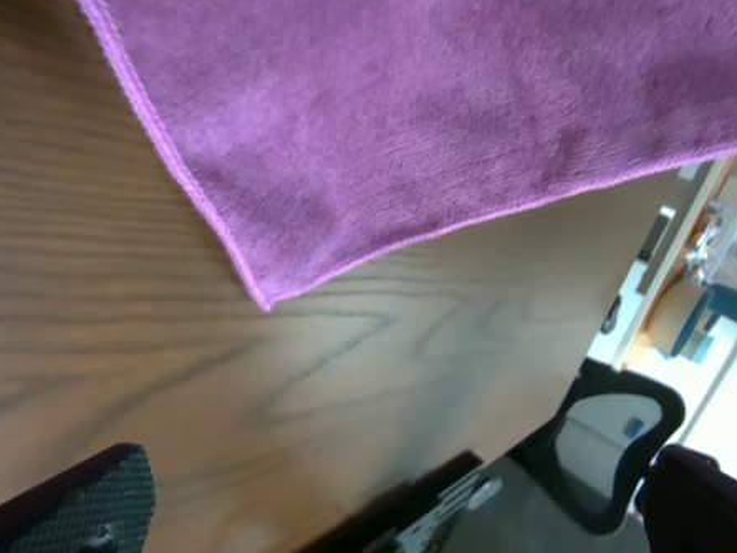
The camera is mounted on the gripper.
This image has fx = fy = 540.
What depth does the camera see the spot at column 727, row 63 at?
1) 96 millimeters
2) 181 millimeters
2

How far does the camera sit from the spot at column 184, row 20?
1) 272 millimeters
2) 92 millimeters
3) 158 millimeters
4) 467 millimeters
3

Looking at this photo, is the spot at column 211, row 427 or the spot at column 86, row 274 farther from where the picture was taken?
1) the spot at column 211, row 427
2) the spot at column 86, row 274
1

